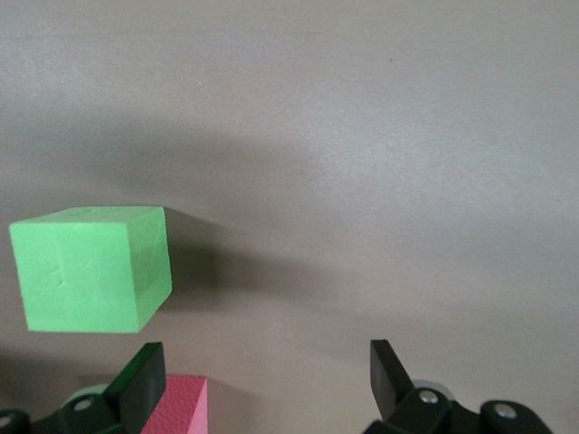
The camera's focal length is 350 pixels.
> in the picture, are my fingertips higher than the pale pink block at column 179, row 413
Yes.
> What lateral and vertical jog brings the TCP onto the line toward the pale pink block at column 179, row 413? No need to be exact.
2 in left and 3 in down.
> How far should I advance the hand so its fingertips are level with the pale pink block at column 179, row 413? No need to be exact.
Approx. 2 in.
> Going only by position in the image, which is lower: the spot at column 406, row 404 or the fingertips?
The spot at column 406, row 404.
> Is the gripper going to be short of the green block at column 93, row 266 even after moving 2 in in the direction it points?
No.
